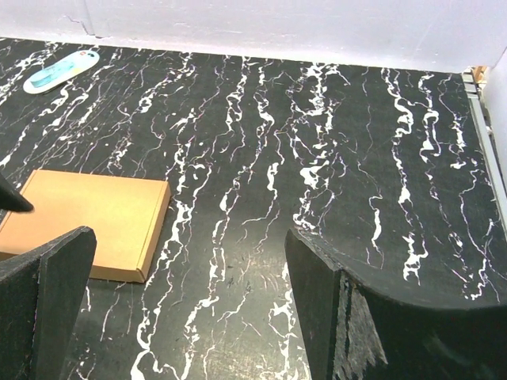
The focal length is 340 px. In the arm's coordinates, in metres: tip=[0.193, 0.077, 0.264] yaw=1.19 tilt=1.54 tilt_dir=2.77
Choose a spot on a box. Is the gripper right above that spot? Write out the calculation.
Box: at (117, 205)
Where the gripper would land: (221, 364)
Error right in the image ~ -0.125 m
Error up in the image ~ 0.185 m
Image right, in the arm's axes = (cos(yaw), sin(yaw)) = (cos(1.19), sin(1.19)) = (0.372, 0.928)
Image up, in the arm's axes = (-sin(yaw), cos(yaw)) = (-0.928, 0.372)
Move = error right * image right + error up * image up = -0.125 * (0.372, 0.928) + 0.185 * (-0.928, 0.372) = (-0.218, -0.047) m
New position = tip + move = (0.193, 0.077) + (-0.218, -0.047) = (-0.025, 0.030) m
Length of the move = sqrt((-0.218)**2 + (-0.047)**2) = 0.223 m
Lined up (within 0.02 m)? 0.223 >= 0.02, so no
